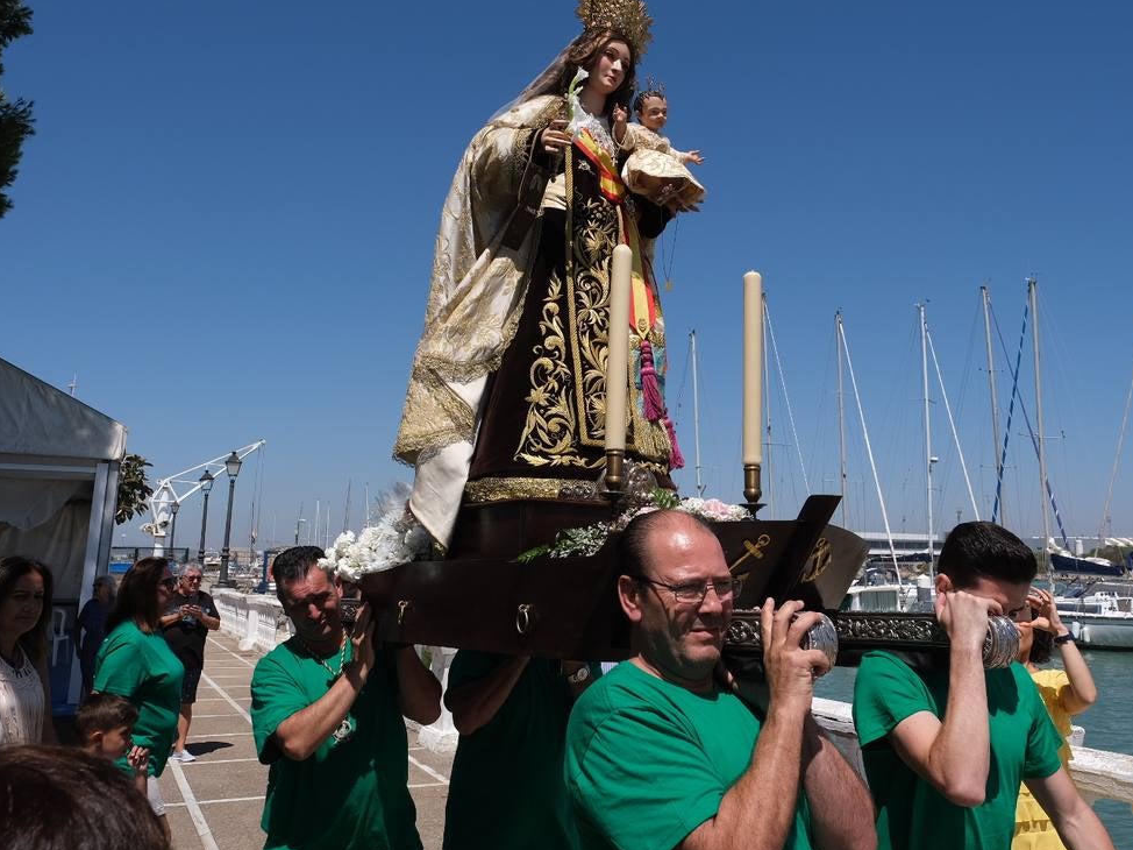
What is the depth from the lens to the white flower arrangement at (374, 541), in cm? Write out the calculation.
Edges: (321, 567), (421, 524)
Actual size parallel to the image plane ~ 34.7 cm
Size in the image = sqrt((421 - 321)**2 + (567 - 524)**2) = 109 px
Focal length ~ 1040 px
Distance = focal length * actual size / size in the image = 1040 * 34.7 / 109 = 331.1 cm
